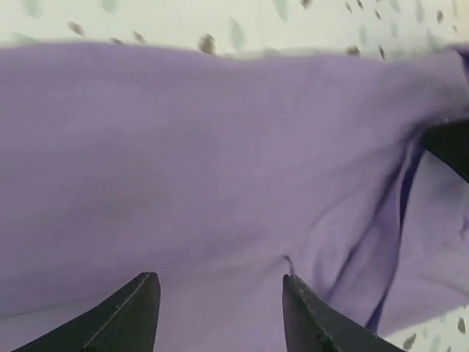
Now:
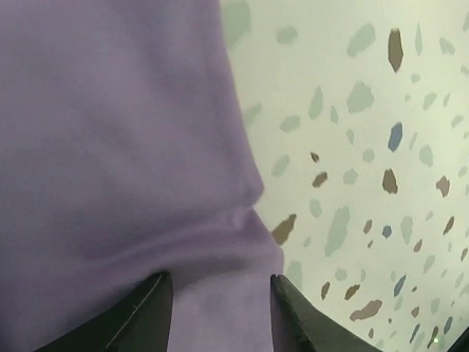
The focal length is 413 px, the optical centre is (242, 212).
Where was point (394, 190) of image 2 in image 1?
[463, 331]
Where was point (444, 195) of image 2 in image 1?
out of view
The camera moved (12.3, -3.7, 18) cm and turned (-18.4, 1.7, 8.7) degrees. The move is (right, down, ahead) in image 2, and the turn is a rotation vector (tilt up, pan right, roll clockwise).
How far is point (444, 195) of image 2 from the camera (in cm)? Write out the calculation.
Match in image 1: out of view, so can't triangulate
Estimated depth ~ 27.7 cm
